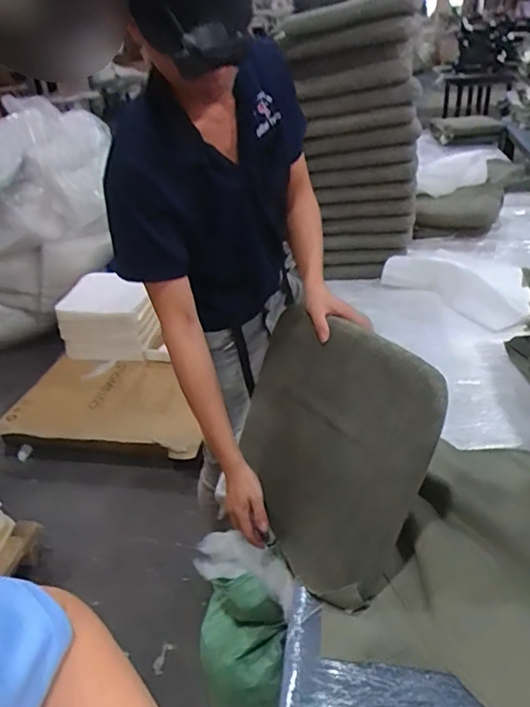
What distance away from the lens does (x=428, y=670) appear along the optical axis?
795mm

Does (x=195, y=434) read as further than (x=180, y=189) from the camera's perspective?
Yes

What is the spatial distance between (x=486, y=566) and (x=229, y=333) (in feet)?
2.238

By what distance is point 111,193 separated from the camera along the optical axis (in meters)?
0.913

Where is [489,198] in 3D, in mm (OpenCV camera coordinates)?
(981, -680, 2360)

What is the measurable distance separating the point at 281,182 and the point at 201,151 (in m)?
0.201

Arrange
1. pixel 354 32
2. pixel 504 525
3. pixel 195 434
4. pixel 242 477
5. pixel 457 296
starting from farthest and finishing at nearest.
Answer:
pixel 195 434
pixel 457 296
pixel 354 32
pixel 242 477
pixel 504 525

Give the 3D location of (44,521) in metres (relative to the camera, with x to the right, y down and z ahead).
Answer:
(-0.764, 0.584, 1.869)

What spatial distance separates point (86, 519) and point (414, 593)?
4.419ft

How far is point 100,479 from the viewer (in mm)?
2151

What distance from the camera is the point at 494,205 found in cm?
233.5

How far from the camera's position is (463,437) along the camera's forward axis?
125.7cm

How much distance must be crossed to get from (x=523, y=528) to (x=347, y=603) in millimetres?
329

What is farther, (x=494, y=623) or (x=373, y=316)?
(x=373, y=316)

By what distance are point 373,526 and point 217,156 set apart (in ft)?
2.295

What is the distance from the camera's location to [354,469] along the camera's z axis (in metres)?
0.922

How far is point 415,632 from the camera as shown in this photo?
2.751ft

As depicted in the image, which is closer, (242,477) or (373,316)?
(242,477)

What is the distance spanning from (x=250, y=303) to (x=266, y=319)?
0.066 metres

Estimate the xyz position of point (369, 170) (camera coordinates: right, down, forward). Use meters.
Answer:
(0.358, -0.626, 1.845)

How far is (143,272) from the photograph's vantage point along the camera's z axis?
110.4 cm

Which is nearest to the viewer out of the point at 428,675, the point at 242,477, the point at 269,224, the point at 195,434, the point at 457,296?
the point at 428,675

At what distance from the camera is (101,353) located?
2.676 metres
